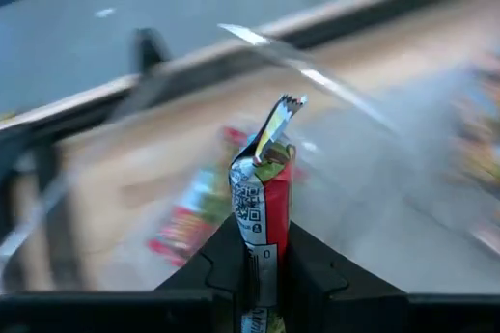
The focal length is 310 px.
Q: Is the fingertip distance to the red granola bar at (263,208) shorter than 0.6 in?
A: No.
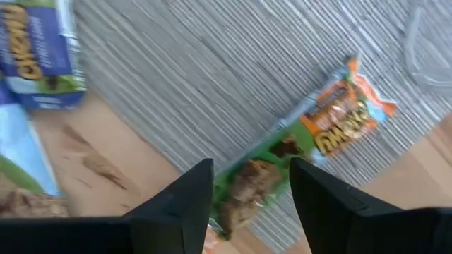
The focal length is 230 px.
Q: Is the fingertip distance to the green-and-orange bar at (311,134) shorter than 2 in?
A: Yes.
